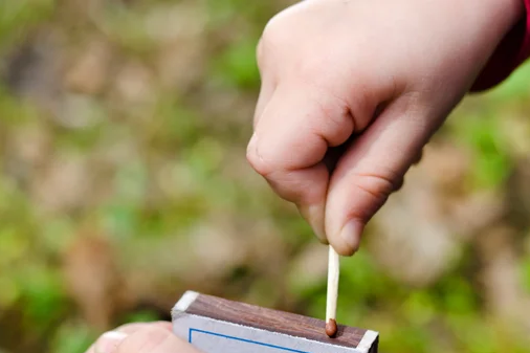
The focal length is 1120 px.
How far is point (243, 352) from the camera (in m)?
0.28
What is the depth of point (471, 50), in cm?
29.9
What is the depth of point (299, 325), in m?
0.28
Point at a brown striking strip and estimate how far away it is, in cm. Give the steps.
Location: (273, 321)
Edges: (192, 304), (361, 337)
Size in pixels = √((361 - 192)² + (337 - 304)²) = 172 px
Physical size ≈ 4.4 cm
Distance from the camera = focal length · physical size / size in pixels = 1120 · 4.4 / 172 = 28.7 cm
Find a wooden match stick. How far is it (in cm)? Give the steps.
Location: (332, 293)
Edges: (331, 337), (332, 246)
Size in pixels = √((332 - 331)² + (337 - 246)²) = 91 px
Physical size ≈ 2.3 cm
Distance from the camera = focal length · physical size / size in pixels = 1120 · 2.3 / 91 = 28.3 cm
